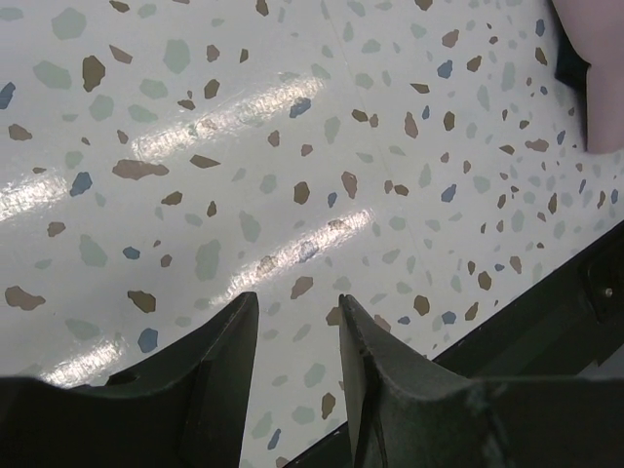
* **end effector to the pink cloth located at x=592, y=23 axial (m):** 0.272
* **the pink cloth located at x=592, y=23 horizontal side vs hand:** right
